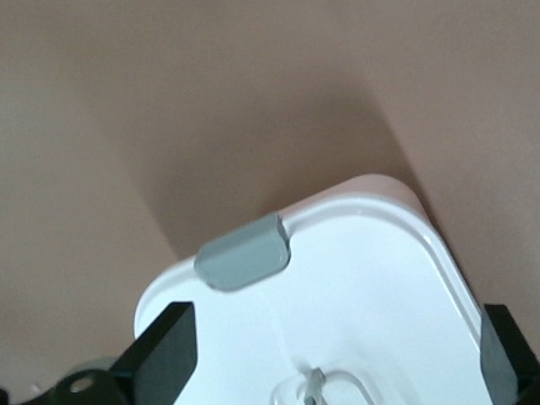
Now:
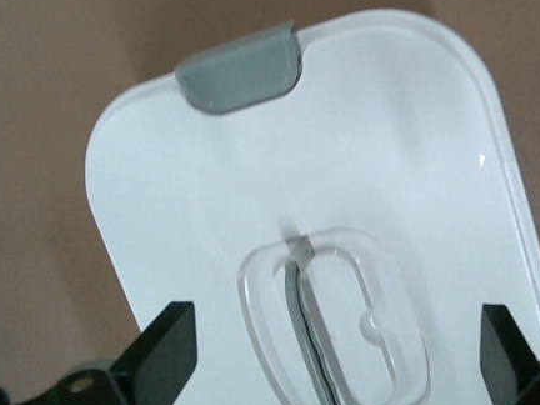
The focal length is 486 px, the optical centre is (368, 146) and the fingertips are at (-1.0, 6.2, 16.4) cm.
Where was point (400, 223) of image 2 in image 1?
[387, 350]
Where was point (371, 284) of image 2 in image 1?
[374, 393]
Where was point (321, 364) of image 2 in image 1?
out of view
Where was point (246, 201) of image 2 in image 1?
[266, 349]
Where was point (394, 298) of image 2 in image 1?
[393, 401]
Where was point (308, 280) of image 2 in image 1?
[324, 399]
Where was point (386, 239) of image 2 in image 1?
[379, 362]
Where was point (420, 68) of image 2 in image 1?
[382, 241]
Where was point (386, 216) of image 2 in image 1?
[376, 346]
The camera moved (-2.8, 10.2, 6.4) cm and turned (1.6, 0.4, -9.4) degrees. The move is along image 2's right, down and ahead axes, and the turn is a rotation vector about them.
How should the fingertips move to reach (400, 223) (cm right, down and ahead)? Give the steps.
Same point in image 1: (387, 350)
Lens distortion: small
With the camera's turn undone = (387, 350) rotated by (-1.6, -0.4, 9.4) degrees = (349, 366)
Parallax in y = 366 - 223 = 143 px
Pixels from centre = 366 - 146 = 220 px
Depth = (focal length * move down - pixels from centre * move ahead) / parallax = (486 * 10.2 - 220 * 6.4) / 143 = (4957.2 - 1408) / 143 = 3549.2 / 143 = 24.8 cm
Right of the camera = (x - centre x) * depth / focal length = (400 - 368) * 24.8 / 486 = 1.6 cm
Down from the camera = (y - centre y) * depth / focal length = (223 - 146) * 24.8 / 486 = 3.9 cm
From the fingertips = (right, down, depth) - fingertips = (1.6, 3.9, 24.8) - (-1.0, 6.2, 16.4) = (2.6, -2.3, 8.4) cm
Would the fingertips close on that exact spot? no
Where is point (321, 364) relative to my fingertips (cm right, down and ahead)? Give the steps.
Same point in image 1: out of view, so can't triangulate
Estimated depth: about 25.9 cm
Right of the camera = (x - centre x) * depth / focal length = (321 - 368) * 25.9 / 486 = -2.5 cm
Down from the camera = (y - centre y) * depth / focal length = (364 - 146) * 25.9 / 486 = 11.6 cm
From the fingertips = (right, down, depth) - fingertips = (-2.5, 11.6, 25.9) - (-1.0, 6.2, 16.4) = (-1.5, 5.4, 9.5) cm
Would the fingertips close on that exact spot? no
